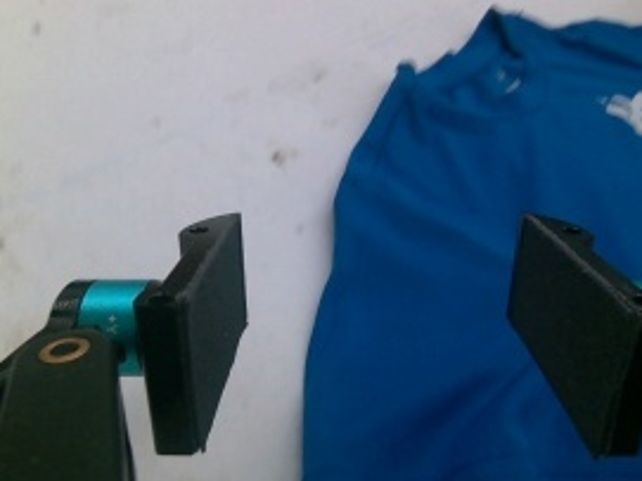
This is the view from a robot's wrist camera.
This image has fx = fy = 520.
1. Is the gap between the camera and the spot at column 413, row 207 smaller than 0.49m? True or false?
True.
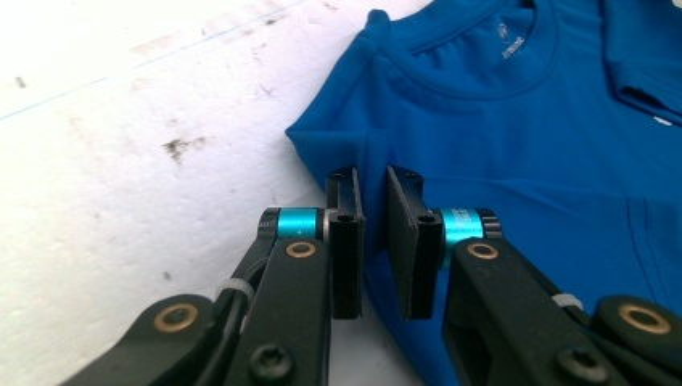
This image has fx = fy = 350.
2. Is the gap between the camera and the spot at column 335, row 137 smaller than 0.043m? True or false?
False.
